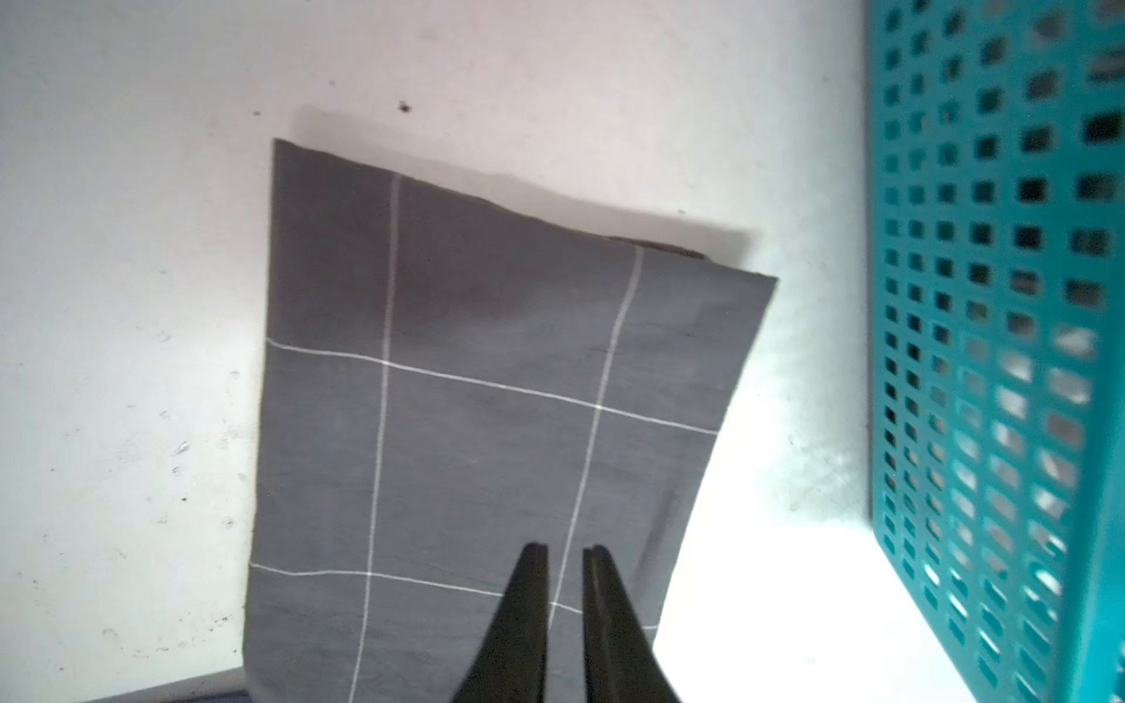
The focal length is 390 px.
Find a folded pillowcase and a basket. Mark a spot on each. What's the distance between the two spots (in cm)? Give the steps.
Folded pillowcase: pixel (487, 378), depth ≈ 16.1 cm
Basket: pixel (998, 305), depth ≈ 10.9 cm
Difference in the image plane ≈ 15.4 cm
Depth difference = 16.1 − 10.9 = 5.2 cm
Straight-line distance = √(difference in the image plane² + depth difference²) = √(15.4² + 5.2²) = 16.3 cm
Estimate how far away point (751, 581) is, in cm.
20.7
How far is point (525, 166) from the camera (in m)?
0.148
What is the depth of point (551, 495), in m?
0.178
